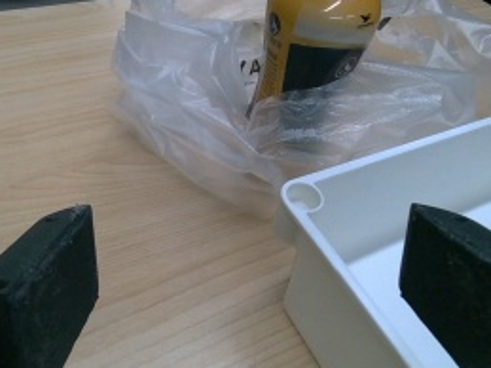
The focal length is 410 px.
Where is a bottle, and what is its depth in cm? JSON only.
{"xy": [323, 14], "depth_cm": 19.4}
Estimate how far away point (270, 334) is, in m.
0.222
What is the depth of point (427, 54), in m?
0.350
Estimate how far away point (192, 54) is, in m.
0.242
